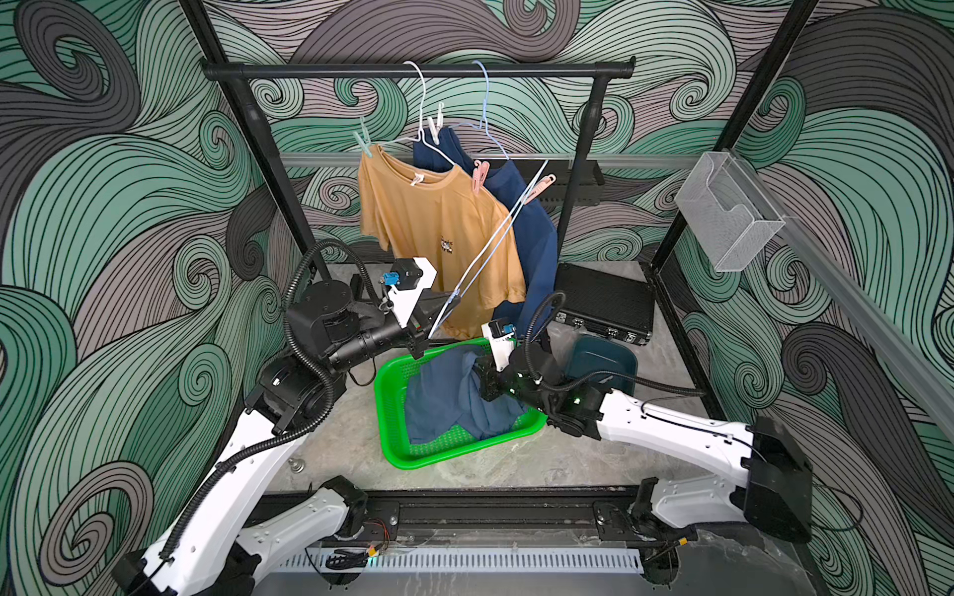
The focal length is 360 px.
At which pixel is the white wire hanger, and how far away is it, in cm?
(422, 137), 62.9 cm
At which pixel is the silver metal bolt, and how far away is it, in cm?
(297, 466), 80.5 cm
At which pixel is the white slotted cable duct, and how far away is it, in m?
(590, 560), 0.712 m
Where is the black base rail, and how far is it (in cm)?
(568, 513), 76.4 cm
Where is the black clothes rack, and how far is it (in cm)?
(241, 75), 54.9 cm
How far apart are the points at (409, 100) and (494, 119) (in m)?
0.211
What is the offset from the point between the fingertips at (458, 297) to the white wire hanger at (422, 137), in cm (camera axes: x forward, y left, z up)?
7.9, 6.5, 27.7
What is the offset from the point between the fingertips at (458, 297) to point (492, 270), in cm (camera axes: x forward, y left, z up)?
15.4, -6.1, 5.1
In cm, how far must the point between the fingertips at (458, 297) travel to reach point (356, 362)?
17.5
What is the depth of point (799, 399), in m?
0.749
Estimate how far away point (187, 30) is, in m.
0.728
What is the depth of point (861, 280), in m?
0.627
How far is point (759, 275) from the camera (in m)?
0.849
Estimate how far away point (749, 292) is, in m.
0.877
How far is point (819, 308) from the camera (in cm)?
70.2
